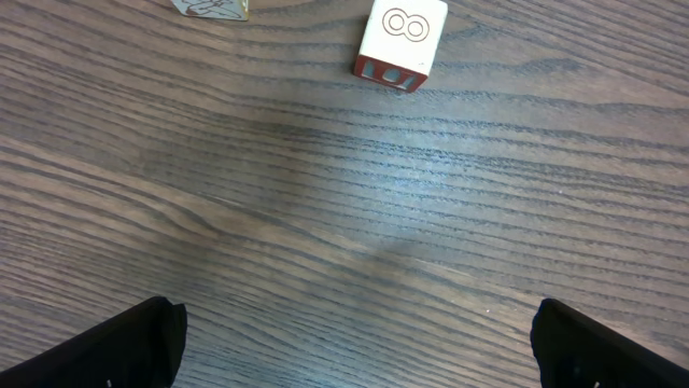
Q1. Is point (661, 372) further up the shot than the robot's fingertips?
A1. no

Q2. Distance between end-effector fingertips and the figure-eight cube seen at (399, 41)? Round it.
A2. 4 inches

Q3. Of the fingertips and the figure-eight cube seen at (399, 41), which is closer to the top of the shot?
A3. the figure-eight cube seen at (399, 41)

